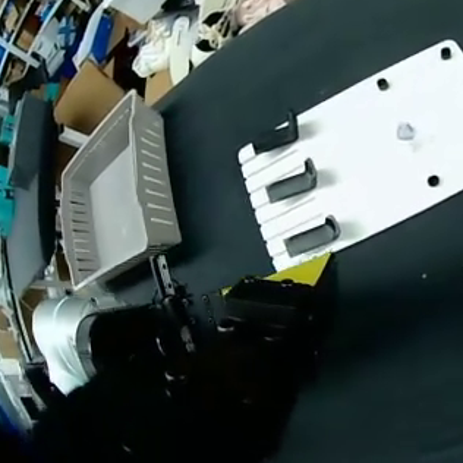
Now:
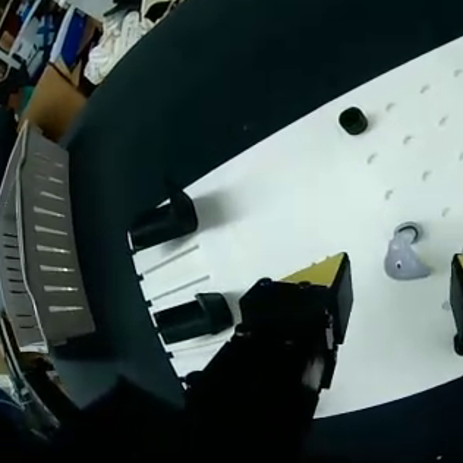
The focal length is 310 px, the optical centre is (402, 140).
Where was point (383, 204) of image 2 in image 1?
[396, 119]
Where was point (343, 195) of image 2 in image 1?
[378, 116]
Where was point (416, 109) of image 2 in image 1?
[411, 79]
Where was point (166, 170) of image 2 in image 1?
[271, 116]
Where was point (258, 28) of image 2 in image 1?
[327, 39]
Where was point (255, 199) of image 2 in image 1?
[334, 122]
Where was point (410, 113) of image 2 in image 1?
[409, 81]
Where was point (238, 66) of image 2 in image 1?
[317, 60]
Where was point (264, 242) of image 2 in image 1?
[338, 141]
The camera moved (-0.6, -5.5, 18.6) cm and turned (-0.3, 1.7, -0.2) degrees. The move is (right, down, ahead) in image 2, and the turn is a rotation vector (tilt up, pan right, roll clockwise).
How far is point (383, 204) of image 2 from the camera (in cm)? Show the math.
Same point in image 1: (396, 119)
Lens distortion: small
With the camera's turn undone = (396, 119) rotated by (0.3, -1.7, 0.2) degrees = (387, 117)
Parallax in y = 117 − 204 = -87 px
Pixels from centre = 117 − 140 = -23 px
Depth = (focal length × move down − pixels from centre × move ahead) / parallax = (310 × (-5.5) − (-23) × 18.6) / (-87) = (-1705 − (-427.8)) / (-87) = -1277.2 / (-87) = 14.7 cm
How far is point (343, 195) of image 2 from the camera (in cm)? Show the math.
Same point in image 1: (378, 116)
Lens distortion: small
With the camera's turn undone = (378, 116) rotated by (0.3, -1.7, 0.2) degrees = (369, 114)
Parallax in y = 114 − 195 = -81 px
Pixels from centre = 114 − 140 = -26 px
Depth = (focal length × move down − pixels from centre × move ahead) / parallax = (310 × (-5.5) − (-26) × 18.6) / (-81) = (-1705 − (-483.6)) / (-81) = -1221.4 / (-81) = 15.1 cm
